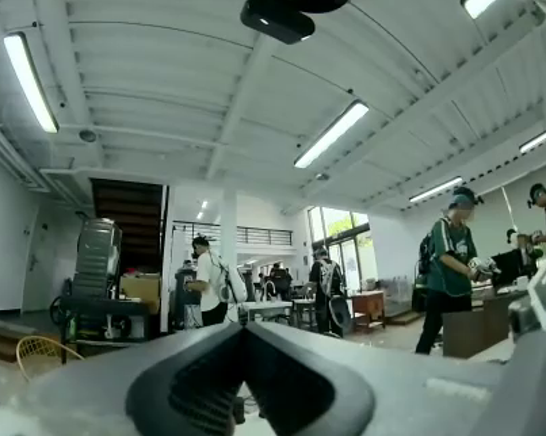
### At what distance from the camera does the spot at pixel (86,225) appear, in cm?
213.4 centimetres

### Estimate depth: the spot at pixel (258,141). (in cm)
255.3 centimetres

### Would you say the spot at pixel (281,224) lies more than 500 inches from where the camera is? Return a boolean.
false

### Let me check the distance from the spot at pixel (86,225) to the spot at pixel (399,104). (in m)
4.286 metres

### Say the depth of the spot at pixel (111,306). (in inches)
62.7 inches

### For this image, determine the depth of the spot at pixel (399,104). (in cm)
205.3 centimetres

